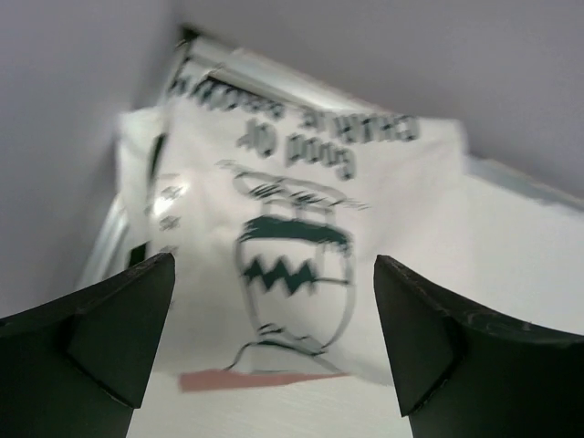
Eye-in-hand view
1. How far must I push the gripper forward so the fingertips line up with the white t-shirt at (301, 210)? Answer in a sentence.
The approach depth from the fingertips to the white t-shirt at (301, 210) is about 8.7 centimetres.
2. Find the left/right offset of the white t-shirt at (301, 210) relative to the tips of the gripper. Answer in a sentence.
The arm's lateral step to align the jaws with the white t-shirt at (301, 210) is 1.6 centimetres to the right.
